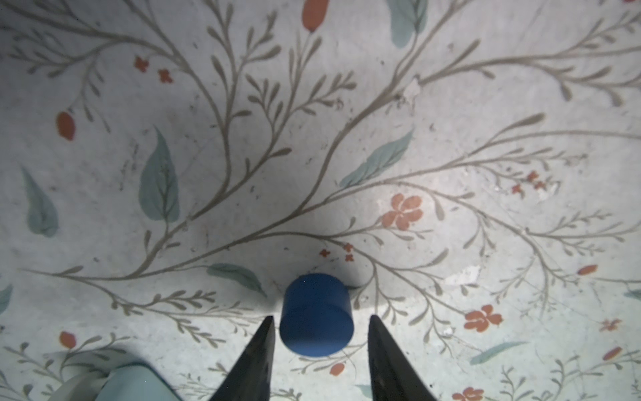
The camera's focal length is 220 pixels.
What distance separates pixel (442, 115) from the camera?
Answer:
around 7.3 cm
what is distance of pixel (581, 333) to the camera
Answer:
around 11.8 cm
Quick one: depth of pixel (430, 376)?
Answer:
around 12.9 cm
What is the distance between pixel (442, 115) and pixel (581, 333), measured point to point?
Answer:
around 14.1 cm
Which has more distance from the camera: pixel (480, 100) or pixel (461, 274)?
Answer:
pixel (461, 274)
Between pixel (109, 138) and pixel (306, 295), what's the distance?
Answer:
around 8.4 cm
